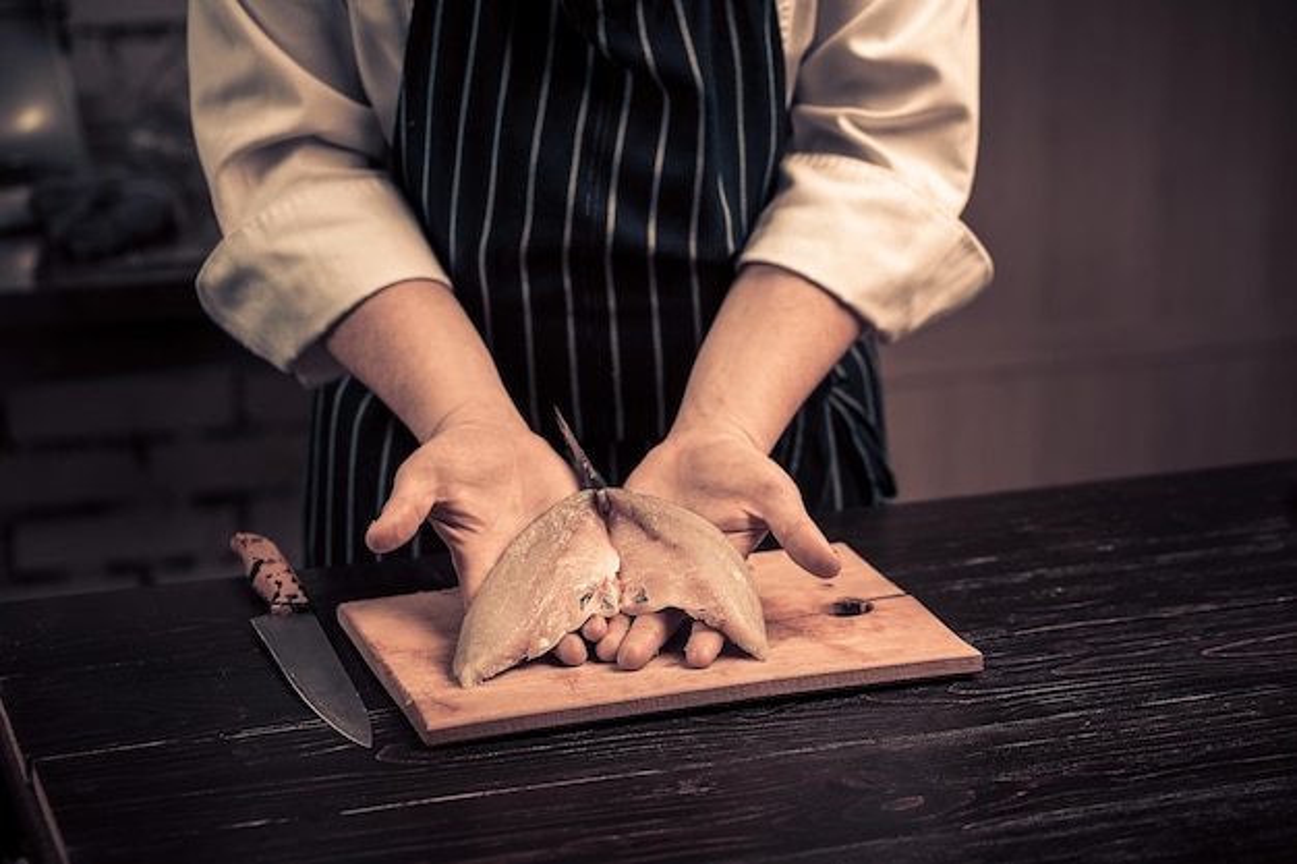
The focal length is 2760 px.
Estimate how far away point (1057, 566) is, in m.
2.71
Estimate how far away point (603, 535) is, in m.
2.50
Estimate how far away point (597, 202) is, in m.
2.92
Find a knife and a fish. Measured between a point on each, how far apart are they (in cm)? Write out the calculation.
Knife: pixel (301, 639), depth ≈ 249.8 cm
Fish: pixel (606, 577), depth ≈ 245.6 cm
Offset across the image ≈ 28.2 cm
Depth offset = 249.8 - 245.6 = 4.2 cm
Straight-line distance = √(offset across the image² + depth offset²) = √(28.2² + 4.2²) = 28.5 cm
